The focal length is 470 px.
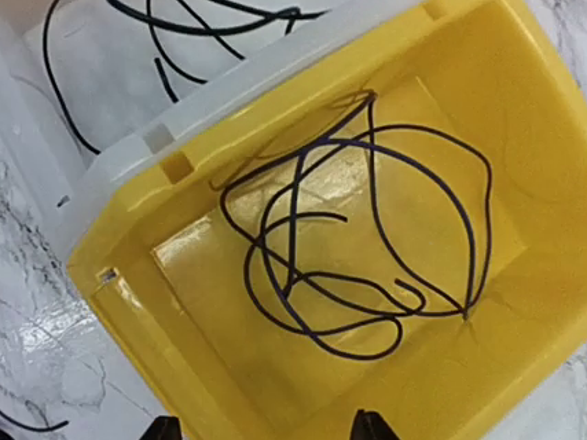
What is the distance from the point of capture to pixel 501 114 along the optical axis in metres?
0.17

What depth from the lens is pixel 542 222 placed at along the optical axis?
0.604 feet

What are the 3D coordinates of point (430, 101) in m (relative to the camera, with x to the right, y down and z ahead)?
(0.063, -0.054, 0.206)

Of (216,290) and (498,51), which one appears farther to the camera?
(216,290)

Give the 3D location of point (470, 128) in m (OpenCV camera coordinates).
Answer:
(0.077, -0.039, 0.194)

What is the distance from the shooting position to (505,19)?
0.443ft

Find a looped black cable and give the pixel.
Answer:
(351, 241)

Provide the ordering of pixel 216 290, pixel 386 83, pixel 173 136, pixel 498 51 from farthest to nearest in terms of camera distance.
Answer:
pixel 216 290 → pixel 386 83 → pixel 498 51 → pixel 173 136

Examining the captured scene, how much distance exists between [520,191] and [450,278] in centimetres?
4.9

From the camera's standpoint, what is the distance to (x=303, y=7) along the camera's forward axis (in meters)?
0.20

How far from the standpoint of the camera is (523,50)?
0.448 feet

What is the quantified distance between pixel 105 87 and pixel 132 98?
1.4cm

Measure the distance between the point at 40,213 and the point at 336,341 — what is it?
0.424ft

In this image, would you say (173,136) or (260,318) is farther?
(260,318)

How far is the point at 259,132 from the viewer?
12.1cm

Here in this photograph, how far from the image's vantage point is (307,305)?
19.6cm

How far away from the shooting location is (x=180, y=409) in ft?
0.52

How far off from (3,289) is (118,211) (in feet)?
0.36
